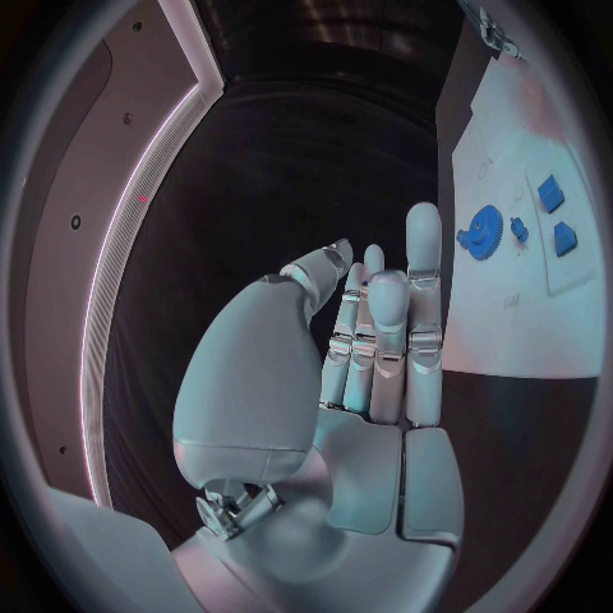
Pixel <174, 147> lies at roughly 31.6 in from the camera.
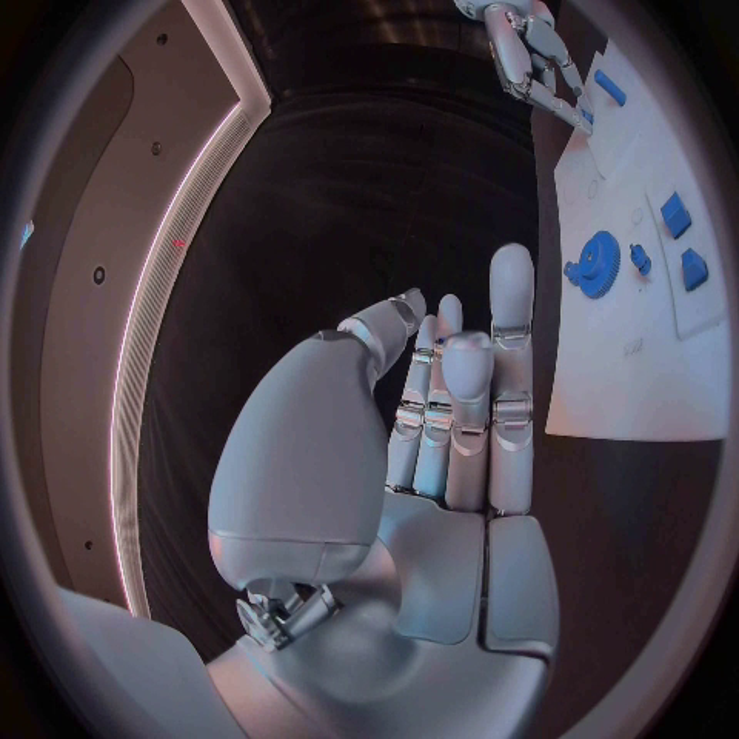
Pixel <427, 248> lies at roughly 23.4 in from the camera.
